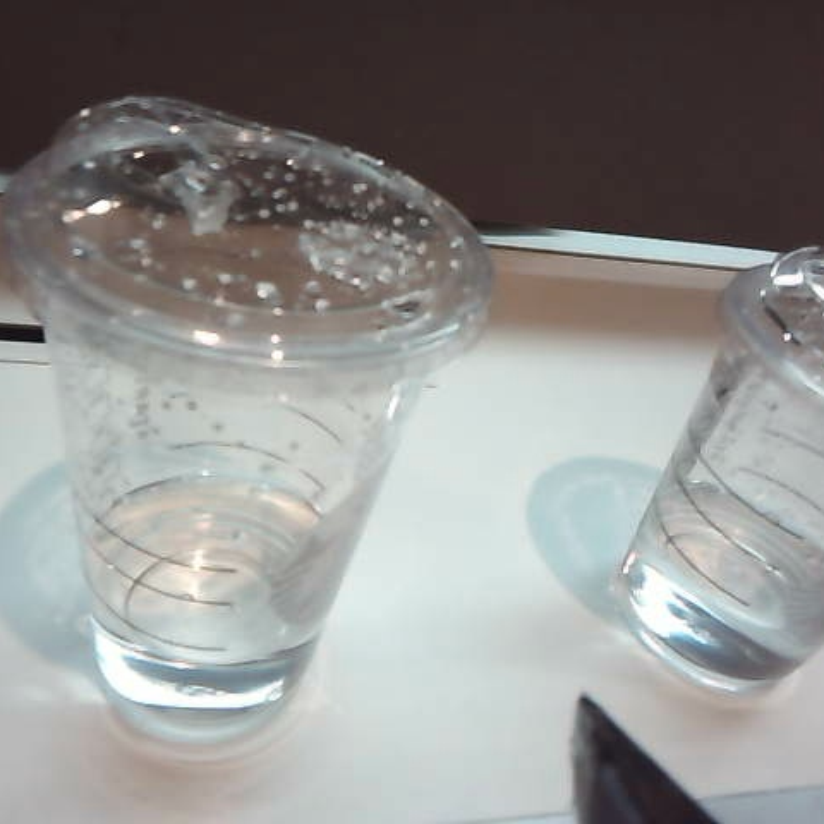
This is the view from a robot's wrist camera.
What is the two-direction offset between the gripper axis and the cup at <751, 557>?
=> Go 13.3 cm to the right and 7.4 cm down.
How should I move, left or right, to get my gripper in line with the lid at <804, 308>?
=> Hmm, right.
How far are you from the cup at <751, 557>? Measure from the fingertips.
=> My estimate: 19.6 cm.
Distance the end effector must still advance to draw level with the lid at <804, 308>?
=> 15.0 cm or so.
